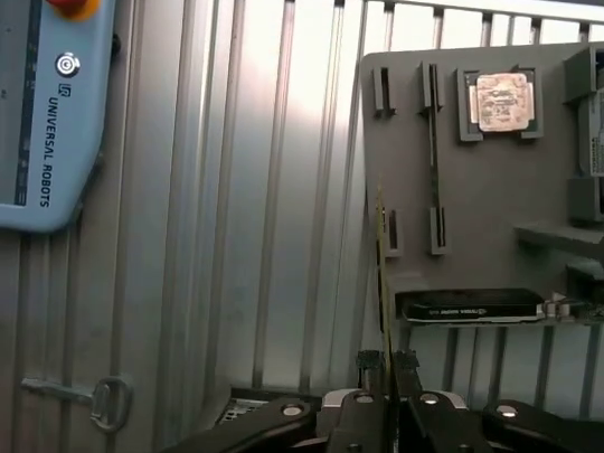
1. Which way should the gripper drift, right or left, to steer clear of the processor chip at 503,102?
left
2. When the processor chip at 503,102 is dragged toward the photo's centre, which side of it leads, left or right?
left
